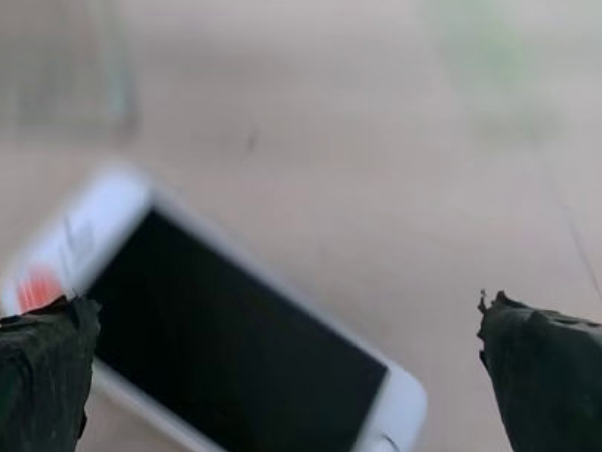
<question>Give me the depth of the spot at column 108, row 393.</question>
<answer>132mm</answer>
<question>Need depth of the spot at column 17, row 418 from the camera.</question>
<answer>61mm</answer>
<question>Could you figure out which of the spot at column 99, row 130 and the spot at column 562, row 374 is farther away?</question>
<answer>the spot at column 99, row 130</answer>
